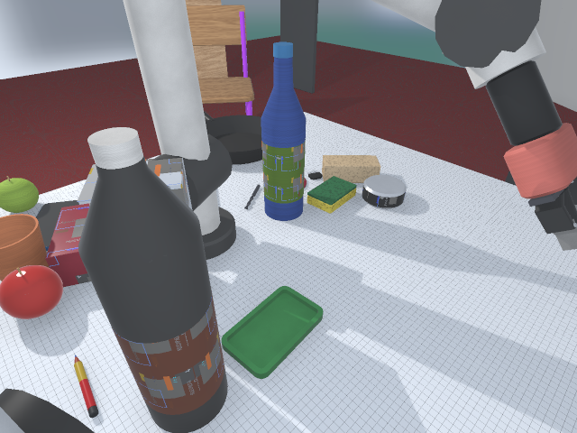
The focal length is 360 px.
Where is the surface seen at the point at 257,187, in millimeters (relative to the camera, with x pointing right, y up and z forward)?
(-67, 63, 769)

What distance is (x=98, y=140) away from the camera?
0.225 m

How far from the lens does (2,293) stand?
0.458 meters

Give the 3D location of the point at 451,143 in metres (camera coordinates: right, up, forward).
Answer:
(1.156, 0.516, 2.554)

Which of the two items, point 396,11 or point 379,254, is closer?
point 396,11

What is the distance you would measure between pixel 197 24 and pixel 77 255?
192.8 cm

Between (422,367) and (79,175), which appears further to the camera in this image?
(79,175)

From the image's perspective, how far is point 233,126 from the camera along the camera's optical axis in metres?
1.016

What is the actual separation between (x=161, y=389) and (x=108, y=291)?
0.411 ft

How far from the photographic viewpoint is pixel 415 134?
268.4 centimetres

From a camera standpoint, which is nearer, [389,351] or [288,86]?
[389,351]

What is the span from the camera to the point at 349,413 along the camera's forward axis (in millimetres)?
393

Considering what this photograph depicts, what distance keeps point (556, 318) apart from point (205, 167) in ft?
1.765

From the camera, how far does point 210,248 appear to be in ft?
1.899

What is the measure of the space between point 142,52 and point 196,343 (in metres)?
0.344

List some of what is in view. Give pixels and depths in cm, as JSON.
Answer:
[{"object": "can", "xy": [383, 191], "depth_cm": 70.3}, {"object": "pen", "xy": [86, 388], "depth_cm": 40.6}, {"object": "sponge", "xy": [332, 194], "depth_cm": 71.1}, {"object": "bottle", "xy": [283, 142], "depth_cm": 58.9}]

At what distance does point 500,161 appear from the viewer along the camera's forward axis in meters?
2.338

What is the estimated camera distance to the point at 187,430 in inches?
14.72
